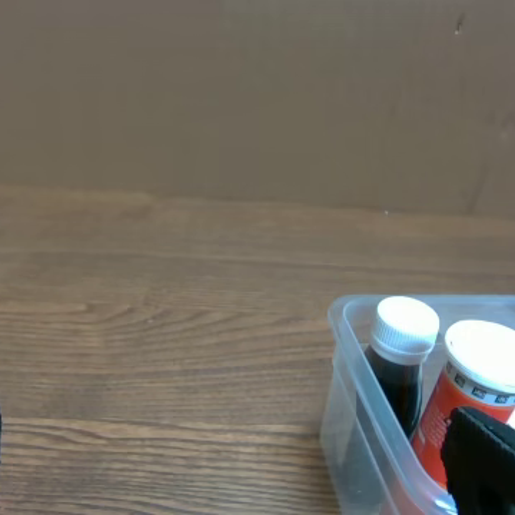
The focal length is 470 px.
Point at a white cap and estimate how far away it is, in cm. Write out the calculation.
Pixel: (405, 331)
Endpoints: (396, 363), (412, 299)
Apparent size = √((412 − 396)² + (363 − 299)²) = 66 px
Physical size ≈ 3.3 cm
Distance from the camera = focal length × physical size ÷ apparent size = 470 × 3.3 ÷ 66 = 23.5 cm
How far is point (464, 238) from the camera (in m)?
0.570
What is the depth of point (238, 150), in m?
0.581
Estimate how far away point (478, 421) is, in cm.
8.5
